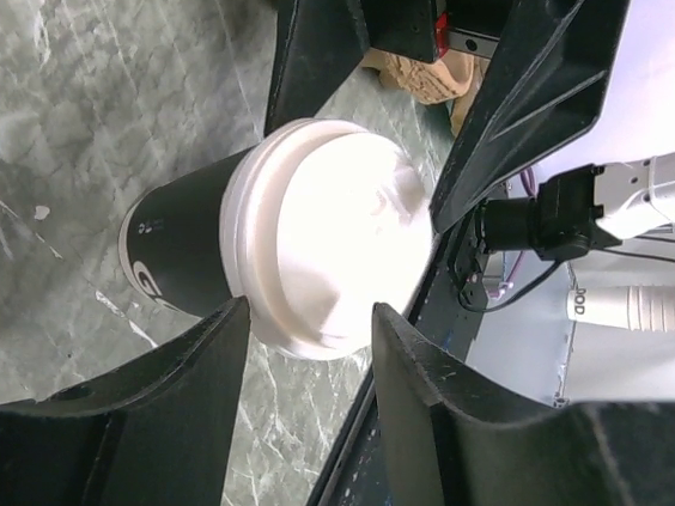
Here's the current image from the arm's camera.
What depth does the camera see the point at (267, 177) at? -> 15.4 centimeters
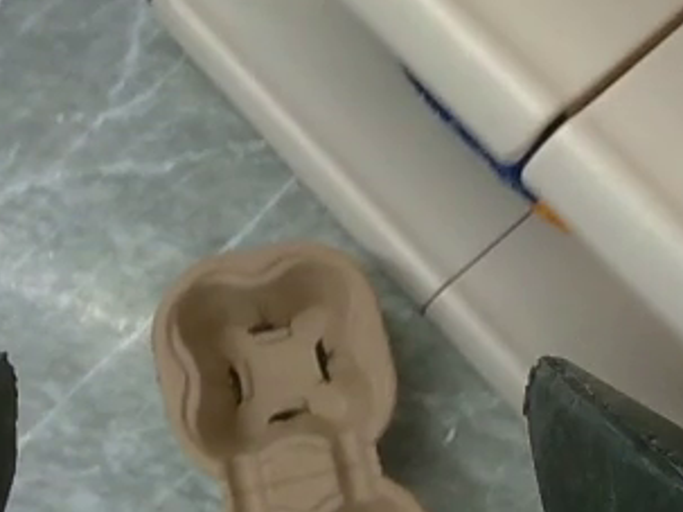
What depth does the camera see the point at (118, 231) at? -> 48.6 centimeters
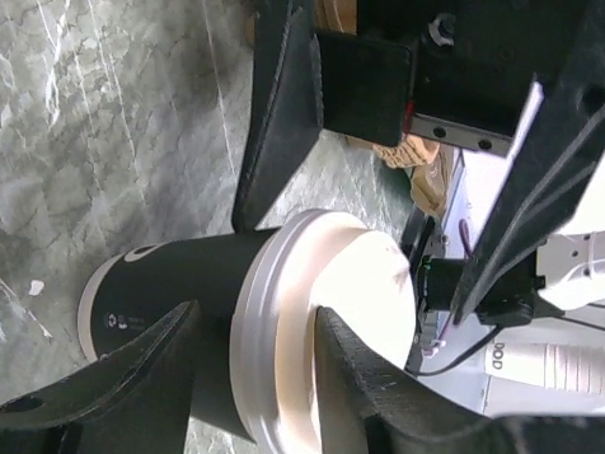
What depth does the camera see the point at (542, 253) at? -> 51.4 centimeters
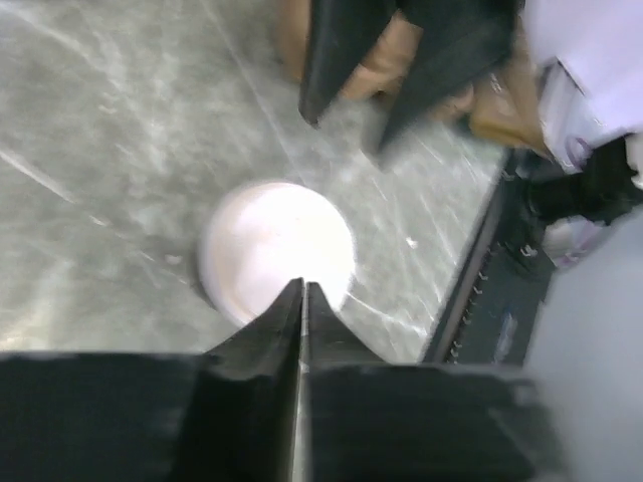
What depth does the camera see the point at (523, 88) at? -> 51.7 centimeters
